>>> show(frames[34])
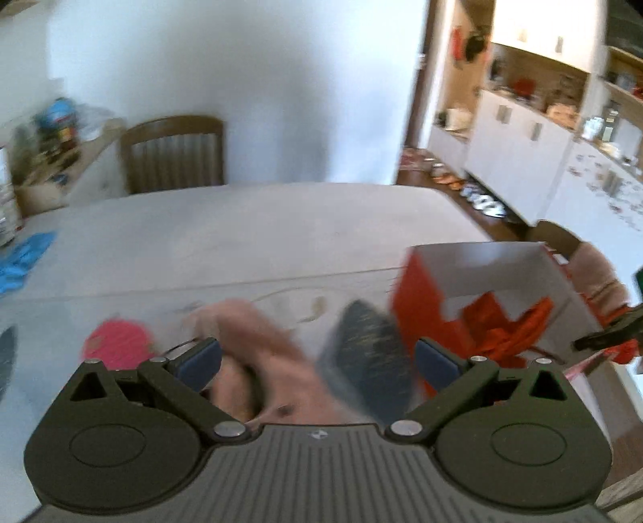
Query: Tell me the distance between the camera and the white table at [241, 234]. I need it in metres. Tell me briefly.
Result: About 0.518 metres from the camera.
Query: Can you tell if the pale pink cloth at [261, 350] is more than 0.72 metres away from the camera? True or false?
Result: false
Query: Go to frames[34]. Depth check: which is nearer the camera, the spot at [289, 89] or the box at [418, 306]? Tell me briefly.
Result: The box at [418, 306] is the nearer one.
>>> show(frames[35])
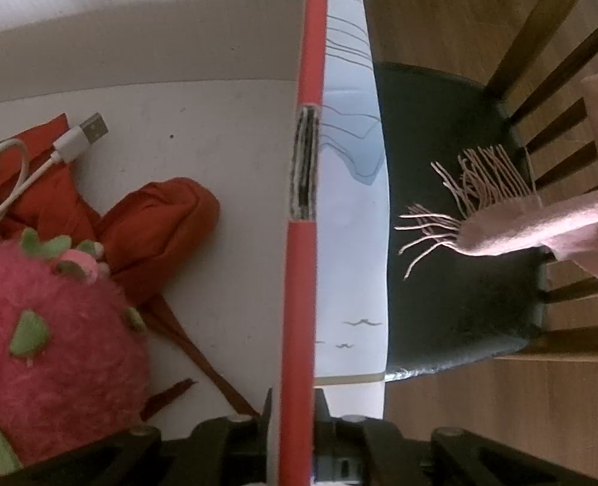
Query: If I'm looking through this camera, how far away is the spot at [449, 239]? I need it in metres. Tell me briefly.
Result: Somewhere near 0.486 metres.
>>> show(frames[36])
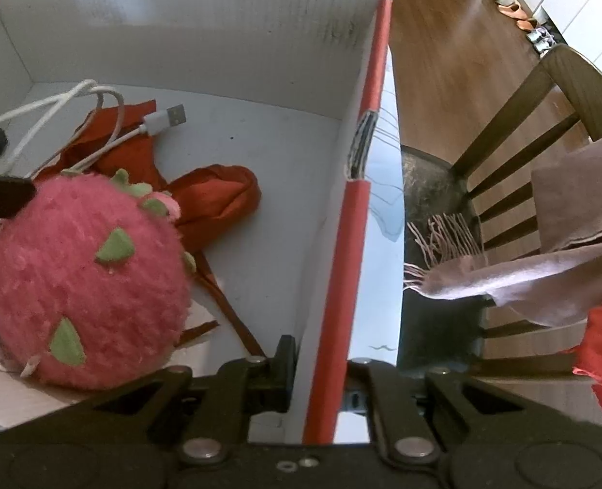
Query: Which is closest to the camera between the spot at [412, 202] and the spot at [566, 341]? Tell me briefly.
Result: the spot at [412, 202]
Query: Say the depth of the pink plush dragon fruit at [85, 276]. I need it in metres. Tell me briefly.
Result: 0.121 metres from the camera.
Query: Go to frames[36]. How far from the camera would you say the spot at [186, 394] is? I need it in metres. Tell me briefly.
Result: It's 0.080 metres away.
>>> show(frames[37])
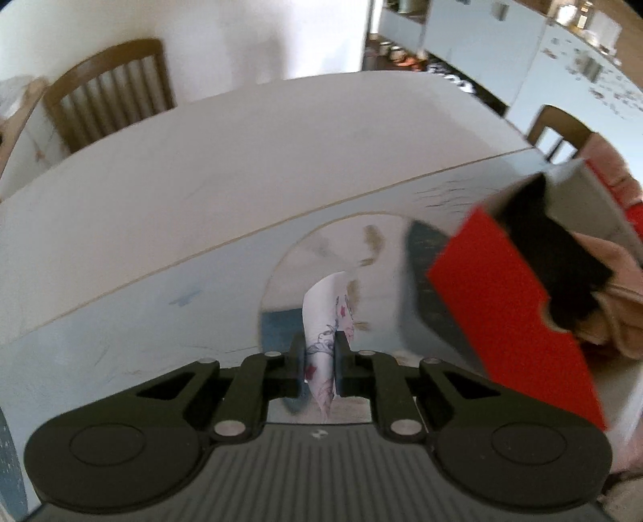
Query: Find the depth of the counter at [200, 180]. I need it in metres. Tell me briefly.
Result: Close to 0.343 metres.
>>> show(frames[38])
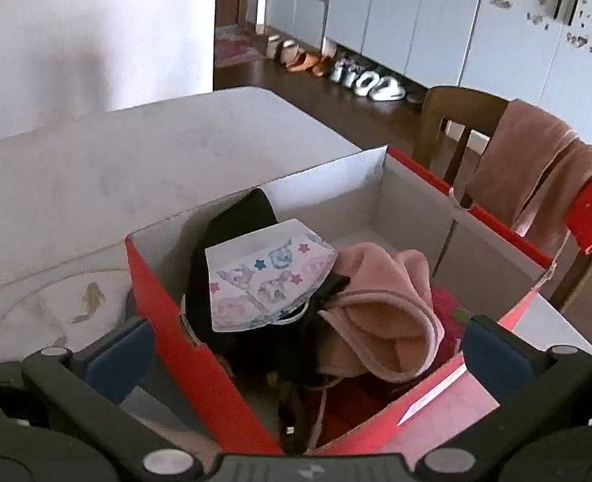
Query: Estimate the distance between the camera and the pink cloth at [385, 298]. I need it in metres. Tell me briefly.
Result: 0.284 metres.
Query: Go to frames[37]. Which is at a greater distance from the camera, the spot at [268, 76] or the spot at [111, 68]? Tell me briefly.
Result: The spot at [268, 76] sits farther back.
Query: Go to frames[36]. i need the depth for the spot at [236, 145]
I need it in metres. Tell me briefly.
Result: Looks like 0.235 metres.
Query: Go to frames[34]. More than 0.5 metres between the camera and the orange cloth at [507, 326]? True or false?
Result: false
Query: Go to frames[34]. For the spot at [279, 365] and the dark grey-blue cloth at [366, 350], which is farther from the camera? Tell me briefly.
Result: Farther: the dark grey-blue cloth at [366, 350]
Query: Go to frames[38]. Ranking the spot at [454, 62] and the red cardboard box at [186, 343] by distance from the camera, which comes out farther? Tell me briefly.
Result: The spot at [454, 62] is farther.
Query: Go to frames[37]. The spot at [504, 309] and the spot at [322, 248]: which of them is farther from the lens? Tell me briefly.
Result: The spot at [322, 248] lies farther out.
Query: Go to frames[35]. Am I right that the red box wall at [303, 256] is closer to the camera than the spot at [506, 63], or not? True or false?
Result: true
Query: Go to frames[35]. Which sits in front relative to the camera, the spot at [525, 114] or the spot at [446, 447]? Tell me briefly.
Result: The spot at [446, 447] is the nearer one.
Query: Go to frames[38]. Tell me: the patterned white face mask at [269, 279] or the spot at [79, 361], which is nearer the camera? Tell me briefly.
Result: The spot at [79, 361].
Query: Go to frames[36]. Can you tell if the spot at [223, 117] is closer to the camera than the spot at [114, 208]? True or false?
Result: false
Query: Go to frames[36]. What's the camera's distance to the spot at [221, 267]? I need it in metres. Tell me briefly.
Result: It's 0.208 metres away.
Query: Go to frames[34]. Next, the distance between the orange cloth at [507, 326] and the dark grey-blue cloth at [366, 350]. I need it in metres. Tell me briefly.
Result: Estimated: 0.203 metres.
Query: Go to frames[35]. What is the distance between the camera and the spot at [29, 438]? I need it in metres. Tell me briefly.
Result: Somewhere near 0.108 metres.
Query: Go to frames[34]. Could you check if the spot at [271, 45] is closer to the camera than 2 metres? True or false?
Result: true
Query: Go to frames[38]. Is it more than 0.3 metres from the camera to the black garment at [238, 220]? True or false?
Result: true
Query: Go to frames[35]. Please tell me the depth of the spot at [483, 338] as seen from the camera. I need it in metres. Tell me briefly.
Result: Close to 0.473 metres.
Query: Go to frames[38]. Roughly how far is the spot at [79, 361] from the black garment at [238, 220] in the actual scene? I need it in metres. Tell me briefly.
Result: Approximately 0.287 metres.
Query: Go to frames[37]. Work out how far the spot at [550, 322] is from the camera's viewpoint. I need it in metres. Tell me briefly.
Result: Close to 0.172 metres.
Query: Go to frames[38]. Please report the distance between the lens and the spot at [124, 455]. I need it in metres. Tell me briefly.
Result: Maybe 0.063 metres.
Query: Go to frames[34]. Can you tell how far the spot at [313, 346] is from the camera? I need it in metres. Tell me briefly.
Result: I'd estimate 0.365 metres.
